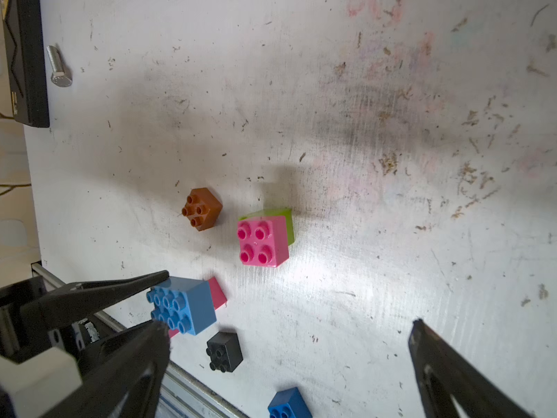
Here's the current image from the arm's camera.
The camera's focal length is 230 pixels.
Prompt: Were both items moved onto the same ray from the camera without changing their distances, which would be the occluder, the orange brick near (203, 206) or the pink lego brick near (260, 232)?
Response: The pink lego brick.

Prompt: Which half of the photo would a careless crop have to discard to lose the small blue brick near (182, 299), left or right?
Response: Left.

